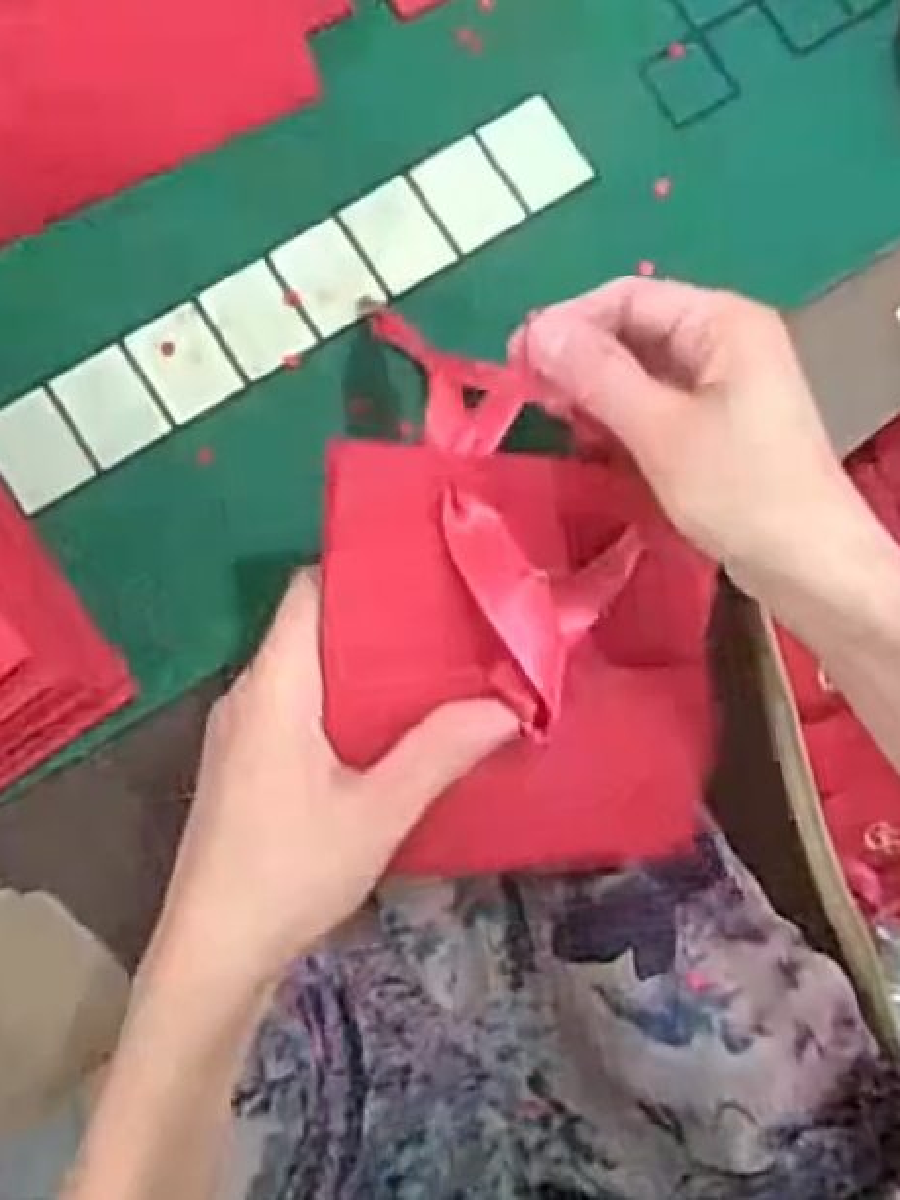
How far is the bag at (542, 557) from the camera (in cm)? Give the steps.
Endpoints: (398, 316), (398, 873)
Physical size ~ 18.0 cm
Size in pixels = 873 - 316 = 557 px
Focal length ~ 1230 px
Depth = focal length * physical size / size in pixels = 1230 * 18.0 / 557 = 39.7 cm
